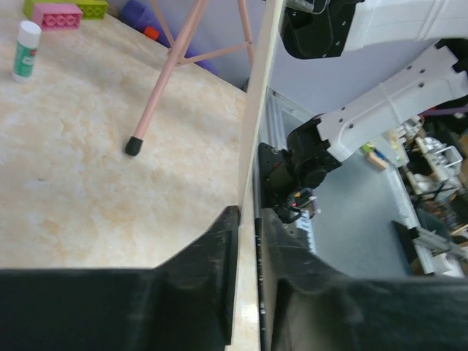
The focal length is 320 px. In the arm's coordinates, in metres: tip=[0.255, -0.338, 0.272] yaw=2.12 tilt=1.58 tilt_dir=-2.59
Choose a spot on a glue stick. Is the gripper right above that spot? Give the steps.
Glue stick: at (25, 50)
Going straight down, the gripper lands at: (106, 335)
Offset right in the image ≈ -0.189 m
Offset up in the image ≈ 0.268 m
Image right, in the arm's axes = (cos(yaw), sin(yaw)) = (cos(2.12), sin(2.12)) = (-0.522, 0.853)
Image up, in the arm's axes = (-sin(yaw), cos(yaw)) = (-0.853, -0.522)
Move = offset right · image right + offset up · image up = -0.189 · (-0.522, 0.853) + 0.268 · (-0.853, -0.522) = (-0.130, -0.301) m
Target = tip + move = (0.255, -0.338) + (-0.130, -0.301) = (0.125, -0.639) m
Length of the move = √((-0.130)² + (-0.301)²) = 0.328 m
Lined up (within 0.02 m)? 0.328 ≥ 0.02, so no
